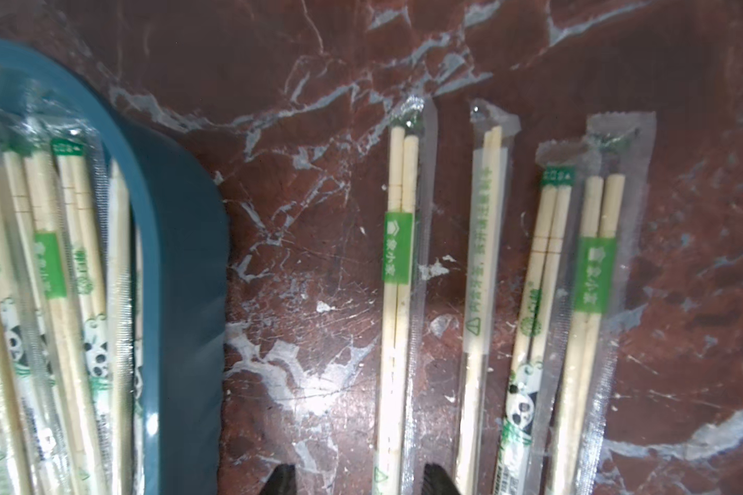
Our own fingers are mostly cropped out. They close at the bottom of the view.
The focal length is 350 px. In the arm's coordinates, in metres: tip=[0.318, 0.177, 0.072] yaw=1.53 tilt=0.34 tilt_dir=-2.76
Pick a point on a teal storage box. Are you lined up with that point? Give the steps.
Teal storage box: at (195, 264)
Where the gripper would land: (379, 378)
Offset right in the picture ≈ -0.058 m
Offset up in the picture ≈ 0.051 m
Picture right, in the arm's axes = (cos(yaw), sin(yaw)) = (cos(1.53), sin(1.53)) = (0.041, 0.999)
Picture up, in the arm's axes = (-sin(yaw), cos(yaw)) = (-0.999, 0.041)
Move = offset right × picture right + offset up × picture up = -0.058 × (0.041, 0.999) + 0.051 × (-0.999, 0.041) = (-0.053, -0.056) m
New position = tip + move = (0.318, 0.177) + (-0.053, -0.056) = (0.265, 0.121) m
Length of the move = √((-0.053)² + (-0.056)²) = 0.077 m
Lined up (within 0.02 m)? 0.077 ≥ 0.02, so no
